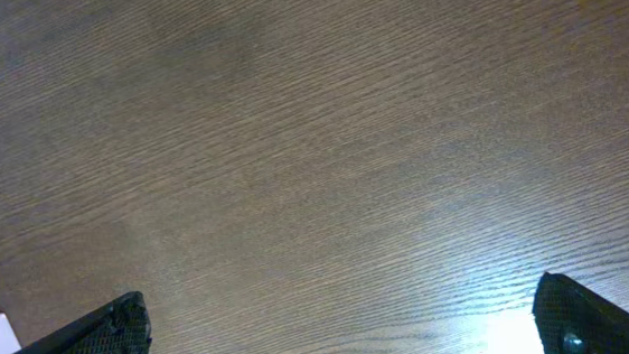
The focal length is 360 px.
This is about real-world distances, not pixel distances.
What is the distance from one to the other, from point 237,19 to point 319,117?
0.091 meters

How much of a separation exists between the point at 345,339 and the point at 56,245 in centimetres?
23.7

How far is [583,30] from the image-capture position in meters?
0.242

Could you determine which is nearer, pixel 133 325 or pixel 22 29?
pixel 133 325

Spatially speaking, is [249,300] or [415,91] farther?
[249,300]

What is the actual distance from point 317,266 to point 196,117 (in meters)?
0.142

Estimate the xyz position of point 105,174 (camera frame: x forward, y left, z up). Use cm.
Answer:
(27.9, 15.9, 0.2)

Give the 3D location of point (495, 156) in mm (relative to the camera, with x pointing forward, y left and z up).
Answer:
(254, -128, 15)

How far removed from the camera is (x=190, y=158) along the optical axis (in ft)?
0.895

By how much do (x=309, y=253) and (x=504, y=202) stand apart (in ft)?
0.479

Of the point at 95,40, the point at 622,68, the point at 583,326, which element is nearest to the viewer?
the point at 583,326

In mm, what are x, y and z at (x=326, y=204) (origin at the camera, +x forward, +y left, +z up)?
(267, -9, -20)

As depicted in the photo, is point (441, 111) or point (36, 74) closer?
point (441, 111)

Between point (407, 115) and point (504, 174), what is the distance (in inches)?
3.16

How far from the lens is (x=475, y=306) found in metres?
0.264

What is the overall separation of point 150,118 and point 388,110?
17.6 centimetres

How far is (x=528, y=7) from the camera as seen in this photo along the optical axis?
24.4 cm

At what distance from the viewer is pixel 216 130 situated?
26.9 centimetres

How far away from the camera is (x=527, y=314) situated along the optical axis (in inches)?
10.33

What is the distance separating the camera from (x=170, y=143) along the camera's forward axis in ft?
0.896

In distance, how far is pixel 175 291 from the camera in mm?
283

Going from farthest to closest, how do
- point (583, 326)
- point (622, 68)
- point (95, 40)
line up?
point (95, 40) > point (622, 68) > point (583, 326)

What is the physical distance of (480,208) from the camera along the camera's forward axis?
0.847 ft
